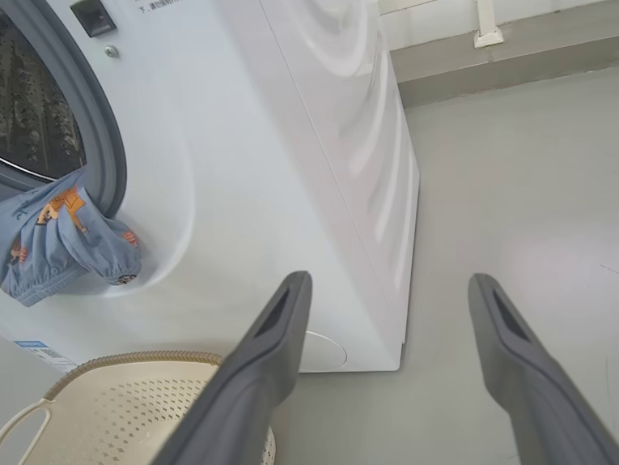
range to the surface at 383,185 (millimetres): 486
real distance the surface at 171,87 to the surface at 383,185 (millimetres): 279
the surface at 482,8 z distance from camera (millimetres): 893
distance camera to the surface at 518,250 (millimetres): 546
the surface at 481,80 z distance from camera (millimetres): 899
the surface at 171,87 camera distance (millimetres): 278
